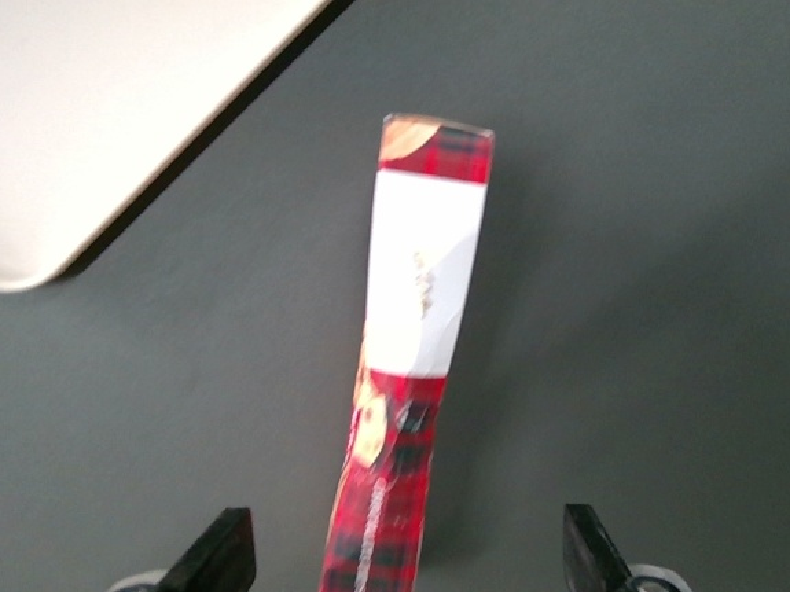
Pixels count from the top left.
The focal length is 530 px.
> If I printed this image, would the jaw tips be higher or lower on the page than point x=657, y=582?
higher
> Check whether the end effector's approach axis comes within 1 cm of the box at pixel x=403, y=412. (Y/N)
N
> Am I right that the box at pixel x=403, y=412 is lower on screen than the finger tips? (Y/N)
N
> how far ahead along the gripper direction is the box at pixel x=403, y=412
0.03 m
